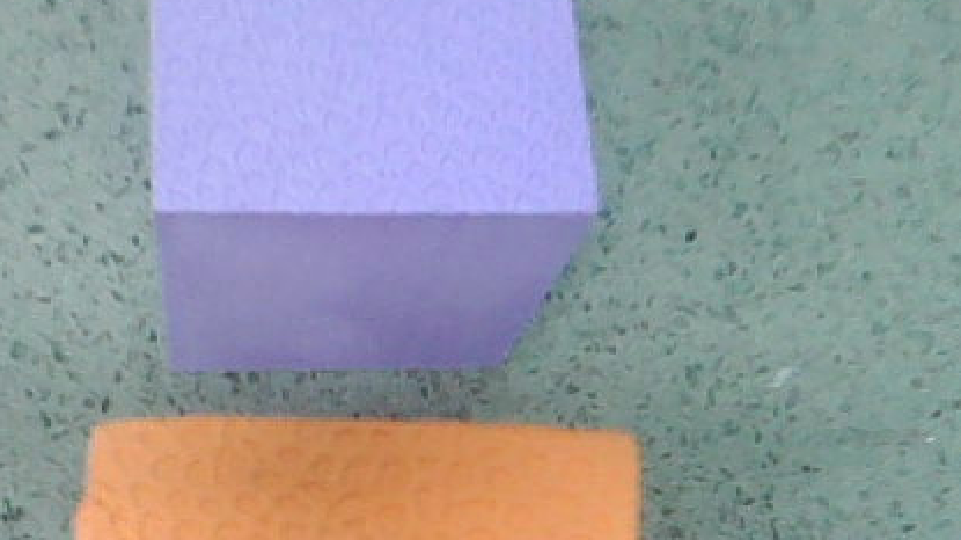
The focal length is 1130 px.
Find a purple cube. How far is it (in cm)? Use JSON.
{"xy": [376, 195], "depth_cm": 15.1}
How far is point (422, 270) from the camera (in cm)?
16.6
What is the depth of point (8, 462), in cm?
19.6
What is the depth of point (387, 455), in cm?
11.6
